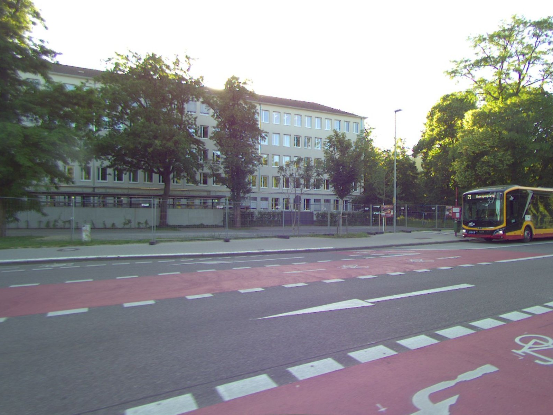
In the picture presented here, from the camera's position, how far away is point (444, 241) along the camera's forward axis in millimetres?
18041

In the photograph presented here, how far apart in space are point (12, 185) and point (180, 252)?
13.2 metres

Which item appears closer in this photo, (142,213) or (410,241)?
(410,241)

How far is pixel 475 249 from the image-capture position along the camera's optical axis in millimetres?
13579

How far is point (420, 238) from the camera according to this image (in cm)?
1871

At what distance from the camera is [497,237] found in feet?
69.3

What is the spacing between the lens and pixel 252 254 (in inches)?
507

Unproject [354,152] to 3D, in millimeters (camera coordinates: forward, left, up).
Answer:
(20669, -4819, 3239)

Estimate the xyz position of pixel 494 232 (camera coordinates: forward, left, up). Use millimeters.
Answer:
(18148, -12128, -1334)

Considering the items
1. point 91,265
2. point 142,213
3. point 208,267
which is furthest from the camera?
point 142,213

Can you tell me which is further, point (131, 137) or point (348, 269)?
point (131, 137)

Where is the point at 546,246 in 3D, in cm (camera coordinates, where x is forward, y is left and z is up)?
(1443, -1203, -168)

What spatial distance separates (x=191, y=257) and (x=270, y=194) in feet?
134

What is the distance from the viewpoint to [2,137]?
64.4ft

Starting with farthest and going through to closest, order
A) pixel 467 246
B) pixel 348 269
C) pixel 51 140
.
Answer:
pixel 51 140
pixel 467 246
pixel 348 269

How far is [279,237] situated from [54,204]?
27485 mm

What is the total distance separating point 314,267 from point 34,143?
20.5m

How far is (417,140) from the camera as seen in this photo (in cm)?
4822

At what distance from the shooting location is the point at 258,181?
170 ft

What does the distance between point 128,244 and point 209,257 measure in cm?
504

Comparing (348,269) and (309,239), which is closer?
(348,269)

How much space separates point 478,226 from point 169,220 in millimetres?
30440

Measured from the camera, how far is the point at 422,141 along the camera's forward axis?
4667cm
